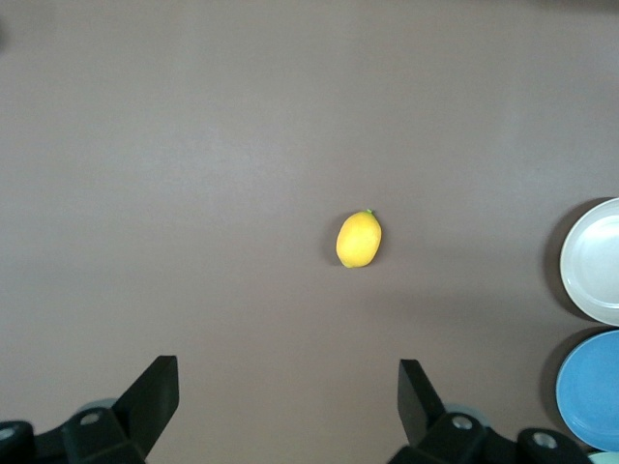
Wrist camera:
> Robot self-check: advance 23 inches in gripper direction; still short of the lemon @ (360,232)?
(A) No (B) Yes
A
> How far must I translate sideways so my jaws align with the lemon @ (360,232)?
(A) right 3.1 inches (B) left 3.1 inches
A
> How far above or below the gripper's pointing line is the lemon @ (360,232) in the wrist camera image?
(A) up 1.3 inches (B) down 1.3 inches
A
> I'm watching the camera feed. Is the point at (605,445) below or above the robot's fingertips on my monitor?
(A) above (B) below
B
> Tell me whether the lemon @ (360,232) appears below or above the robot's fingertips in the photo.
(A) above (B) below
A
